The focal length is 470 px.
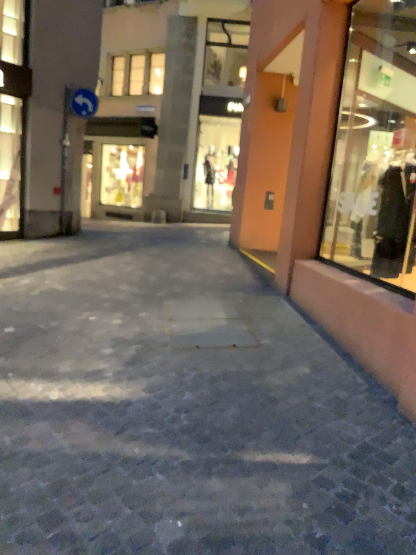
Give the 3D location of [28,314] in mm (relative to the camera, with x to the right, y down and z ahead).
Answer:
(-1655, 397, 4309)

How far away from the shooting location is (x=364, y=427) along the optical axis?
2561 mm

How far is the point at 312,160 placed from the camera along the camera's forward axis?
4.90 meters

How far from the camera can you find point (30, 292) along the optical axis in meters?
4.99

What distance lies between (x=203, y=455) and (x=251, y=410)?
54cm

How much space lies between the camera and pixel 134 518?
1.81 m

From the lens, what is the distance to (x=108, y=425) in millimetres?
2477

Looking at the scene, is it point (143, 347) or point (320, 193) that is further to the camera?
point (320, 193)

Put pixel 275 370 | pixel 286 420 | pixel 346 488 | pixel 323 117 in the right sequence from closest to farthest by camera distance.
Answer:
pixel 346 488 → pixel 286 420 → pixel 275 370 → pixel 323 117

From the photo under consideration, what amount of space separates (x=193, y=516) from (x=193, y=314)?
8.64 ft

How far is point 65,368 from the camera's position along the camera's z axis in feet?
10.4

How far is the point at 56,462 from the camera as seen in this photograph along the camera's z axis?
214 cm

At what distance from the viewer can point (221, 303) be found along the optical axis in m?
4.74

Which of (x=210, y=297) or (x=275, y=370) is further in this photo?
(x=210, y=297)

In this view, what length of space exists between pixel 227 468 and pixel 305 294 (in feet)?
8.73

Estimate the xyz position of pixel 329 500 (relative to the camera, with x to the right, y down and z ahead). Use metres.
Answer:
(0.52, 0.97, 1.97)

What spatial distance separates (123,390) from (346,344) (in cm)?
175

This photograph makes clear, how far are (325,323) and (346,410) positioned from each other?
138 centimetres

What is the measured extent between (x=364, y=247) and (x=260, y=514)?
120 inches

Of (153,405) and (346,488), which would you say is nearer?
(346,488)

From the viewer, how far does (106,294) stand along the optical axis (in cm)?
496

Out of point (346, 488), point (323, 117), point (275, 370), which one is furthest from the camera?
point (323, 117)

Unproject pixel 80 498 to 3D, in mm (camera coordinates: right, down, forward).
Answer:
(-520, 930, 1909)
